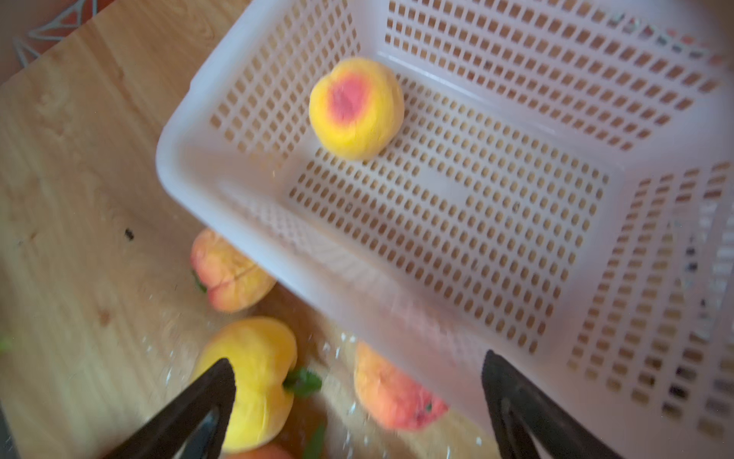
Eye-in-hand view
I want to know the distance between the gripper fingertips and the white basket at (531, 231).
[a] 13 cm
[b] 21 cm
[c] 8 cm
Answer: b
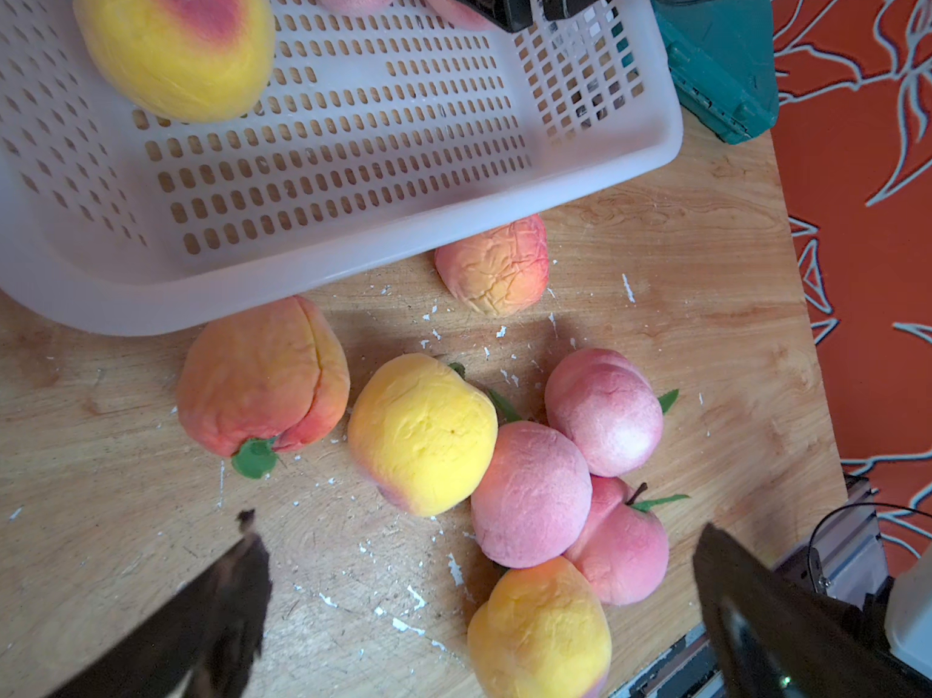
I want to know the distance between the gripper fingertips and the yellow peach at (540, 634).
[a] 16 cm
[b] 9 cm
Answer: a
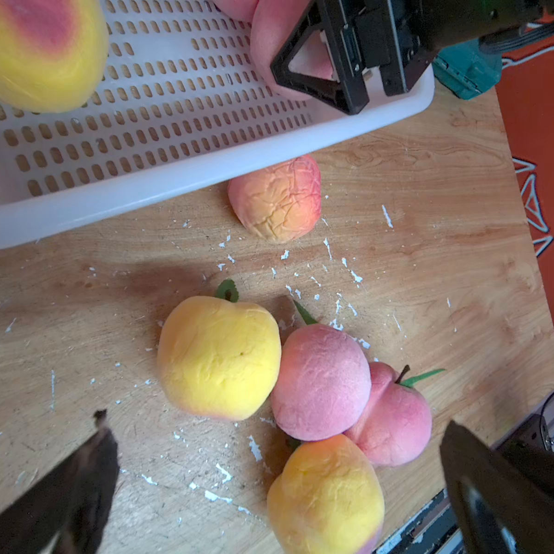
I want to know the distance between the gripper fingertips and the yellow peach at (28, 49).
[a] 10 cm
[b] 5 cm
[c] 37 cm
[d] 20 cm
Answer: d
